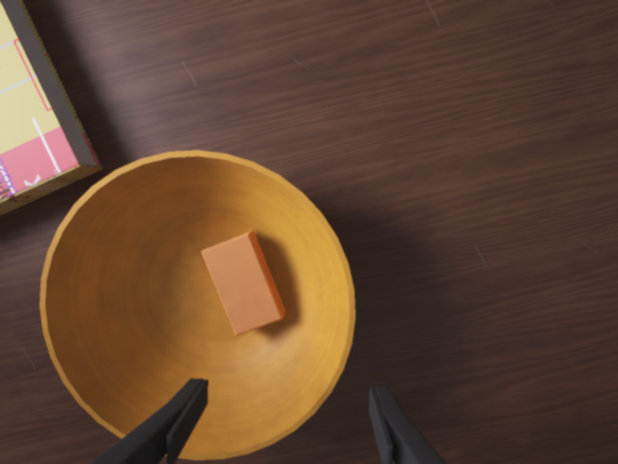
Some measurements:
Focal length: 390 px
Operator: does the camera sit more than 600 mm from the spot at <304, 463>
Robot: no
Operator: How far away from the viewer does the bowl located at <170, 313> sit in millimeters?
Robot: 258
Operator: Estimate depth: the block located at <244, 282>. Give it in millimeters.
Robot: 233
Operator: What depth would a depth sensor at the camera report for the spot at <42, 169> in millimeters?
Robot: 229
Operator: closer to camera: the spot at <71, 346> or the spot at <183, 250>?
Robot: spot at <71, 346>
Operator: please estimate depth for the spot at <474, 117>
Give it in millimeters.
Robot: 247
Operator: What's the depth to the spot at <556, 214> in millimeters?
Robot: 252
